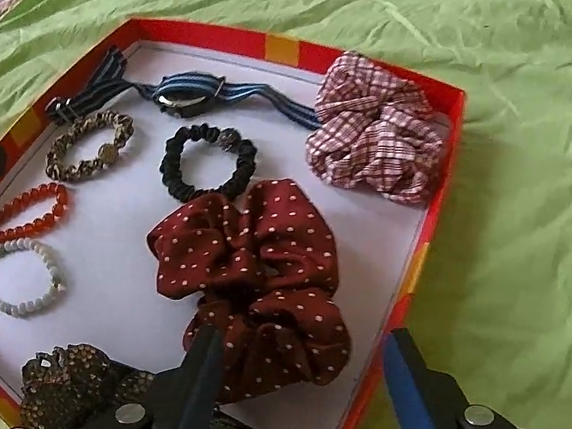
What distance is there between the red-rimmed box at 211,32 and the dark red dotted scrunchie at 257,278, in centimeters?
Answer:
20.4
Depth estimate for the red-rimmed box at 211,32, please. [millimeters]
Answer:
266
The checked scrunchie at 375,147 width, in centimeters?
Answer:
7.0
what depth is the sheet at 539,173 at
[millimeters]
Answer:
212
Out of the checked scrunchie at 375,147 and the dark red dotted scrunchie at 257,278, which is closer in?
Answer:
dark red dotted scrunchie
